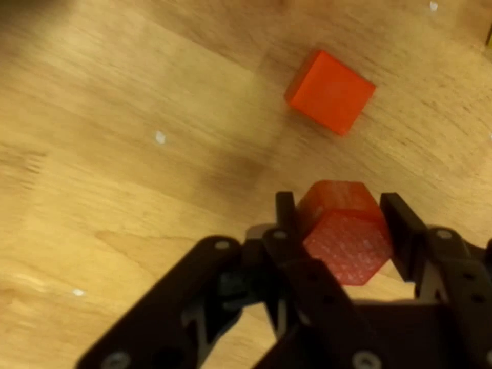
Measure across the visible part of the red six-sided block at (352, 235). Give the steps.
Actual span ≈ 4.2 cm
Opposite edges: (307, 191), (383, 265)
Apparent span = √((383 - 307)² + (265 - 191)²) = 106 px
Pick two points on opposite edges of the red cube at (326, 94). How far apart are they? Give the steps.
Actual span ≈ 2.8 cm
Opposite edges: (311, 119), (346, 65)
Apparent span = √((346 - 311)² + (119 - 65)²) = 64 px
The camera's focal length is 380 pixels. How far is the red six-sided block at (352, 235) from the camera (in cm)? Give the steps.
Depth = focal length · actual span / apparent span = 380 · 4.2 / 106 = 15.1 cm
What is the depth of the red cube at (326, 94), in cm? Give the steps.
Depth = focal length · actual span / apparent span = 380 · 2.8 / 64 = 16.6 cm
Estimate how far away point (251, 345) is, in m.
0.250
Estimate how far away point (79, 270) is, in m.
0.211
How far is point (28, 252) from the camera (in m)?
0.203
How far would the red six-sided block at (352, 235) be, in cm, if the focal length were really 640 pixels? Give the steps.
Depth = focal length · actual span / apparent span = 640 · 4.2 / 106 = 25.4 cm
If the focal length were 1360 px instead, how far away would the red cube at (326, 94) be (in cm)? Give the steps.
Depth = focal length · actual span / apparent span = 1360 · 2.8 / 64 = 59.5 cm
